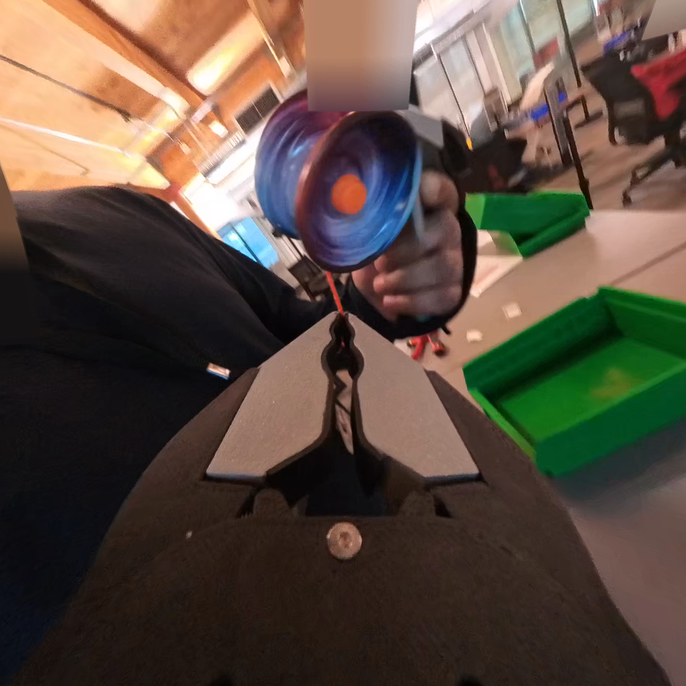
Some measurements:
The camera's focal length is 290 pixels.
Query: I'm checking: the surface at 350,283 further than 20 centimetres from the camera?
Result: yes
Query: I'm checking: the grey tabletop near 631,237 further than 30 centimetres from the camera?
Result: yes
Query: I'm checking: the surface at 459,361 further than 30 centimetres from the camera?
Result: yes
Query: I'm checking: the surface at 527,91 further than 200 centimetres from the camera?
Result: yes
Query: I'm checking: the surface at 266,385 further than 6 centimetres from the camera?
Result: yes
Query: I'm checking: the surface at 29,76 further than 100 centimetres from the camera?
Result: yes
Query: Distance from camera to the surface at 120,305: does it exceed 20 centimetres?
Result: yes
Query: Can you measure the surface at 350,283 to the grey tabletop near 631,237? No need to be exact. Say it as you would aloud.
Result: eighty-five centimetres
